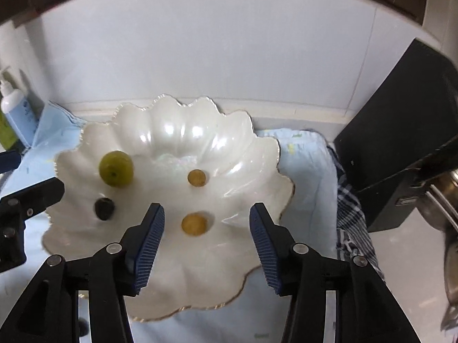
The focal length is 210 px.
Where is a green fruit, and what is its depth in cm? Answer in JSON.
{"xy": [116, 170], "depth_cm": 25.0}
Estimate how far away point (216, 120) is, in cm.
29.3
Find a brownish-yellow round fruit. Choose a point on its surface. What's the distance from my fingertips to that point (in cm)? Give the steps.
Where the fingertips would meet: at (208, 208), depth ≈ 12.9 cm
Brownish-yellow round fruit: at (195, 223), depth ≈ 21.7 cm
Ahead = object depth - fingertip depth = 21.7 - 12.9 = 8.8 cm
Right of the fingertips ≈ -1.3 cm
Down from the fingertips ≈ 4.1 cm
Distance = √(ahead² + right² + down²) = √(8.8² + (-1.3)² + 4.1²) = 9.8 cm
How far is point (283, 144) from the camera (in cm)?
28.9
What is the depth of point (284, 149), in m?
0.29
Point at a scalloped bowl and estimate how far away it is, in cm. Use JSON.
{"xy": [170, 139], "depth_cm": 31.1}
